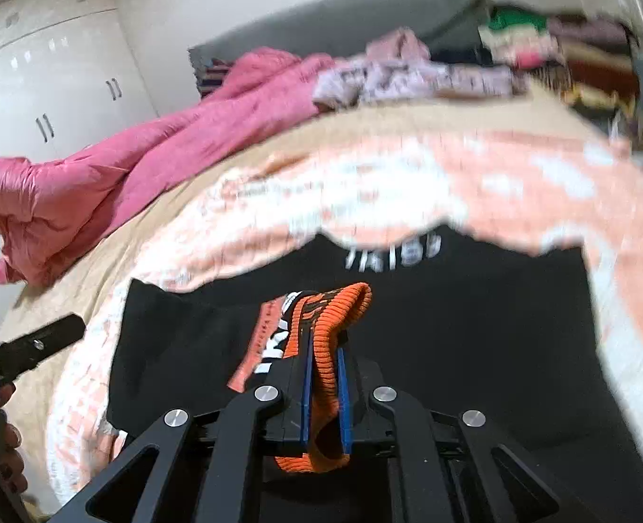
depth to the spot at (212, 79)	162.5 centimeters
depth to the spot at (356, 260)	27.8 centimeters
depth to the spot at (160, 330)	21.9 centimeters
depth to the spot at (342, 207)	36.7 centimeters
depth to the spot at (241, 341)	20.7 centimeters
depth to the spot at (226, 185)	54.7 centimeters
